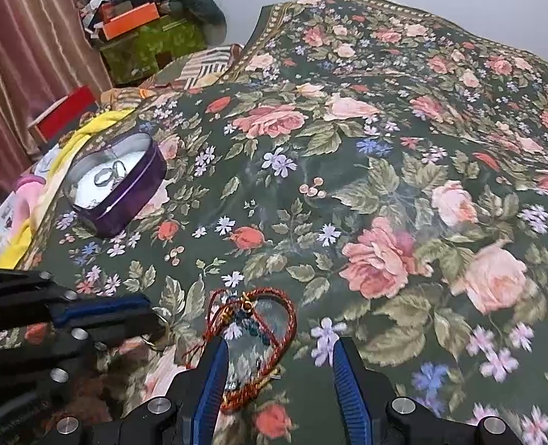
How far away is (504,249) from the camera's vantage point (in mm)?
136

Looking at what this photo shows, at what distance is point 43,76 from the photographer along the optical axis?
1263 millimetres

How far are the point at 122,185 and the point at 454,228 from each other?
242 mm

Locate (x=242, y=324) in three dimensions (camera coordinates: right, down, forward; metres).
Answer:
(-0.018, 0.057, 0.170)

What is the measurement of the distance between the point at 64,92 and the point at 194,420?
1961 millimetres

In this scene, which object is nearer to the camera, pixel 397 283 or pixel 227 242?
pixel 397 283

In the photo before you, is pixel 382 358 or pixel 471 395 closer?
pixel 471 395

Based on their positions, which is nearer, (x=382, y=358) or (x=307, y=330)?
(x=382, y=358)

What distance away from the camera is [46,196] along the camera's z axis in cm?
36.5

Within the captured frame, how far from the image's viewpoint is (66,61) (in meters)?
1.322

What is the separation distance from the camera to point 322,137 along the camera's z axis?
23.4cm

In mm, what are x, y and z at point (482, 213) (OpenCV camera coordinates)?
(138, -11, 176)

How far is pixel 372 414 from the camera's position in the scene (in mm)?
66

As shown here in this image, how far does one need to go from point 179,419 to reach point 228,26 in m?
1.890

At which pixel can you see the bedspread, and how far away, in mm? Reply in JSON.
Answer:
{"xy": [439, 188], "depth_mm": 189}

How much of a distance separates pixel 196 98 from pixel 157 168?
141mm

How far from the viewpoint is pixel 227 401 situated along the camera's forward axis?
5.43 inches

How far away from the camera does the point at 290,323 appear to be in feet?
0.532
